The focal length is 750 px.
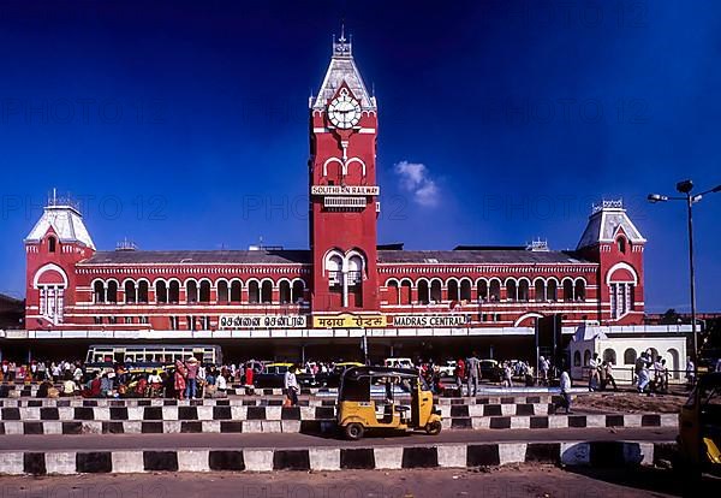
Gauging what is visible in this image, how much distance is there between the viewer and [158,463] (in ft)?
38.9

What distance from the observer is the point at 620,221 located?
55125 mm

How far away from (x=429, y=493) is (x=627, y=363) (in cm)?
2727

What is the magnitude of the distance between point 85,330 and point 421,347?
71.4ft

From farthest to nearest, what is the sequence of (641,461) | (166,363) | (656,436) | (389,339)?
1. (389,339)
2. (166,363)
3. (656,436)
4. (641,461)

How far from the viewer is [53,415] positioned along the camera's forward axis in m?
19.5

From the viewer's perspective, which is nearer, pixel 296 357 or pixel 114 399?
pixel 114 399

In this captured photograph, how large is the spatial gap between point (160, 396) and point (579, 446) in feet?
59.0

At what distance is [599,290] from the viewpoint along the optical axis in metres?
53.8

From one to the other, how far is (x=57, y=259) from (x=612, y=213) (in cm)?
3956

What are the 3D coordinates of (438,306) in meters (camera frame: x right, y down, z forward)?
(5.41, 3.99, 52.69)

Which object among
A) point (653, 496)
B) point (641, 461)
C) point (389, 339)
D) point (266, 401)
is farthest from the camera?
point (389, 339)

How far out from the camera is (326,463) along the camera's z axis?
39.0 feet

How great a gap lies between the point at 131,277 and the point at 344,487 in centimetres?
4370

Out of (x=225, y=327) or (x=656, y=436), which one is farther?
(x=225, y=327)

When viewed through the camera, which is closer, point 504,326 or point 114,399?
point 114,399

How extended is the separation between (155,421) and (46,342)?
3464cm

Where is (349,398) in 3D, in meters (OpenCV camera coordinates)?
(-0.23, 3.02, 15.21)

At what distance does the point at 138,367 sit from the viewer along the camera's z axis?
118 feet

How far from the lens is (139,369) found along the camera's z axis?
34.6m

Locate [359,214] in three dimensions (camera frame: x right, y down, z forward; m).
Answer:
(-0.04, -2.36, 51.91)

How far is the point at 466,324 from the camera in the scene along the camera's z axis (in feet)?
171

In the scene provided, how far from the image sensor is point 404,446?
1227 centimetres
